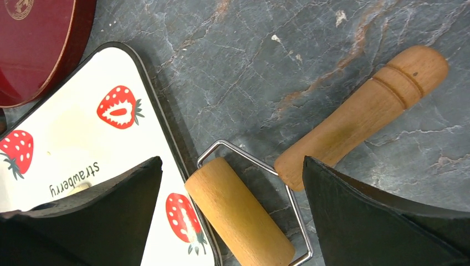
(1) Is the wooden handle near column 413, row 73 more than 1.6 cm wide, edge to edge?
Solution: yes
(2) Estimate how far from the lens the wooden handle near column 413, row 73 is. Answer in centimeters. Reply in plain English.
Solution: I'd estimate 13.2 cm.
